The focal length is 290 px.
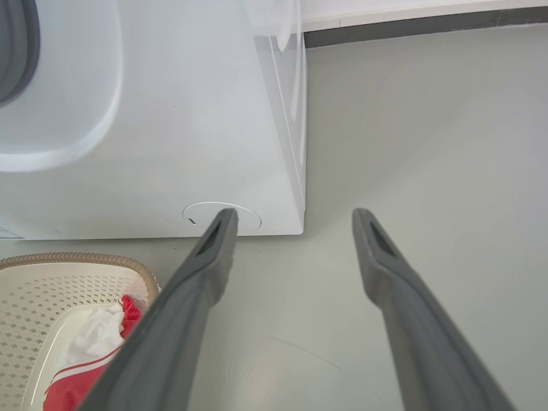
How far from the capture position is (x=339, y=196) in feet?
1.728

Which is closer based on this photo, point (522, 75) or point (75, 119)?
point (75, 119)

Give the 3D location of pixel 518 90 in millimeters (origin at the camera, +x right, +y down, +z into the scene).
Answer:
(514, -242, 571)

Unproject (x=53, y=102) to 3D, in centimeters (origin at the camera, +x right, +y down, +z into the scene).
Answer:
(-21.7, -10.2, 29.0)

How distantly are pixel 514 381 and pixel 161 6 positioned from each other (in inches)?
20.66

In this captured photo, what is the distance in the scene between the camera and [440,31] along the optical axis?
717 mm

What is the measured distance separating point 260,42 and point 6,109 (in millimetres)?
280

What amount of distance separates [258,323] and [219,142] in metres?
0.281

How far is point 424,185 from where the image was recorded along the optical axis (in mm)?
502

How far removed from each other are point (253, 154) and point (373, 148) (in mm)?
346

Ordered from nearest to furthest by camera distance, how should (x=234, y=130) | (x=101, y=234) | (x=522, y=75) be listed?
(x=234, y=130) → (x=101, y=234) → (x=522, y=75)

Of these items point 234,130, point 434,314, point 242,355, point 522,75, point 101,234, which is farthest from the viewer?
point 522,75

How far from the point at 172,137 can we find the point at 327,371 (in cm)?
34.8

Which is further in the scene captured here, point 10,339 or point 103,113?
point 10,339

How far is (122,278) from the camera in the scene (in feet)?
1.319

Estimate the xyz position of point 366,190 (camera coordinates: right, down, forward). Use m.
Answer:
(0.168, -0.029, 0.522)

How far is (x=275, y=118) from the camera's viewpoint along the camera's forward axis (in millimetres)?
271

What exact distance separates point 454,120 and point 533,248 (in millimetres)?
283

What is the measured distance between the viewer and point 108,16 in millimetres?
206

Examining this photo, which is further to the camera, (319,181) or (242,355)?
(319,181)

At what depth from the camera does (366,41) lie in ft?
2.500

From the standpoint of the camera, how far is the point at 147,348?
0.206ft

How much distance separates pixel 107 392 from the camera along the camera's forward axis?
0.181ft
